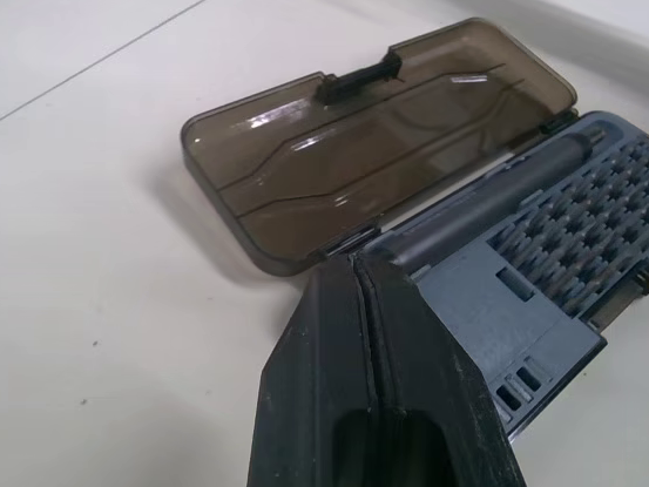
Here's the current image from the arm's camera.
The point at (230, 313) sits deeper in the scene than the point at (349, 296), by ten centimetres.
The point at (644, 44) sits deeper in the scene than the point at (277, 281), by fourteen centimetres.
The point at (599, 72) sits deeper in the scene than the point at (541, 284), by twelve centimetres.
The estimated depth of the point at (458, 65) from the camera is twenty-six centimetres.
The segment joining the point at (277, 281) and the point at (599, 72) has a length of twenty-six centimetres.
